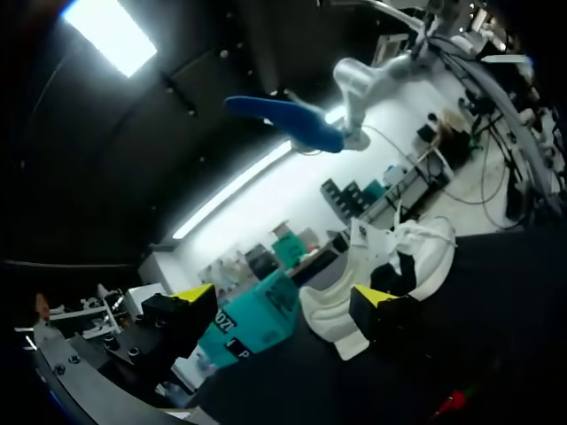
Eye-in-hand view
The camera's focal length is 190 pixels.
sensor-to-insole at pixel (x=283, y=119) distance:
0.3 m
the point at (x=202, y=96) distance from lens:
2.0 m
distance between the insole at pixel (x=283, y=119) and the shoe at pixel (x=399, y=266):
0.3 m
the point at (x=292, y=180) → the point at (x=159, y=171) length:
2.4 m
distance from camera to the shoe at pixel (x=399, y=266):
0.2 m
